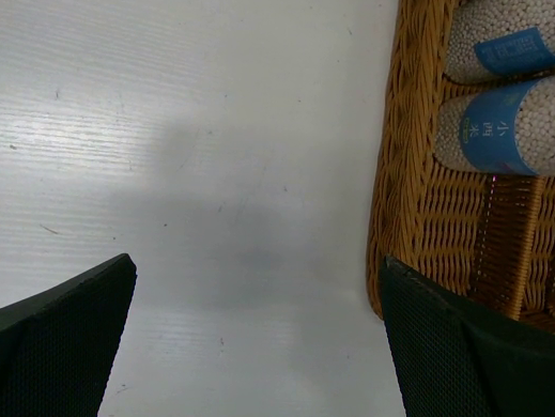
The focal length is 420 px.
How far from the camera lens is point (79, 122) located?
27.2 cm

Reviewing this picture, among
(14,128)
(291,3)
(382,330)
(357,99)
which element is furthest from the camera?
(382,330)

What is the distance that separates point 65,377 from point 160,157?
206 mm

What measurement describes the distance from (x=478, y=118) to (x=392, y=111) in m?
0.061

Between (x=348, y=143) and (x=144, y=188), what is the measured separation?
0.504ft

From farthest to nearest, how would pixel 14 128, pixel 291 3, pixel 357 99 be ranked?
pixel 357 99
pixel 291 3
pixel 14 128

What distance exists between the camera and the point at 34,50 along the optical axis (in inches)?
10.23

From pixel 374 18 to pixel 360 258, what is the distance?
0.184 meters

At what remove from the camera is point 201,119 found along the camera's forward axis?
0.292 metres

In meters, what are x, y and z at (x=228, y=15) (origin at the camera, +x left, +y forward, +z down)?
(0.034, 0.288, -0.133)

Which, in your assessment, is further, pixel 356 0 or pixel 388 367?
pixel 388 367

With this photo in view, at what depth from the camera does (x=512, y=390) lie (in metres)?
0.064

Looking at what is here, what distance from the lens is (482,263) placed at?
0.347m

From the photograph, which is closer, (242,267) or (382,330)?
(242,267)

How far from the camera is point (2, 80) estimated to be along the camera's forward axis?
25.7 cm

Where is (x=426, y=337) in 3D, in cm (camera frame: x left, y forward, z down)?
(-3.5, 10.0, 3.1)

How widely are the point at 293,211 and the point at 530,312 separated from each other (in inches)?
9.39

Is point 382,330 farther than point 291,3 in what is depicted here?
Yes

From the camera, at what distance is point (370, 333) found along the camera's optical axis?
349 millimetres

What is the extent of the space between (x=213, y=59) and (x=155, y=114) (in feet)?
0.181

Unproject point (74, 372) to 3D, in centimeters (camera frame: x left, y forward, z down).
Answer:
(5.1, 10.3, 4.1)

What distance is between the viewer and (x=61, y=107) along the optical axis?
0.879 ft

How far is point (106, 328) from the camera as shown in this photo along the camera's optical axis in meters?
0.123
